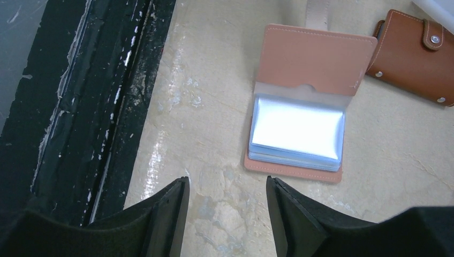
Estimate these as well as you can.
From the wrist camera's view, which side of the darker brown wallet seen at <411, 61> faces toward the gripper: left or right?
left
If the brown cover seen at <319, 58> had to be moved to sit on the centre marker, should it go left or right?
left
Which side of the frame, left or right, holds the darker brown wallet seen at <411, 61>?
right
